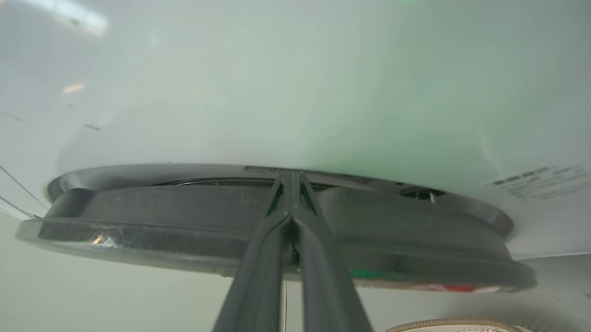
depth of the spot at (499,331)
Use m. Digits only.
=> 0.37
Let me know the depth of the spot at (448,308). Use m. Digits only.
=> 0.48
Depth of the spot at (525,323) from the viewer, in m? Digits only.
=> 0.42
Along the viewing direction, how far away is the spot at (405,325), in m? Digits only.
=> 0.48
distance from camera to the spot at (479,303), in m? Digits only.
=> 0.46
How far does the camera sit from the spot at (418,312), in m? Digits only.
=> 0.51
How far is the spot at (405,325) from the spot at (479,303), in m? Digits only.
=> 0.14
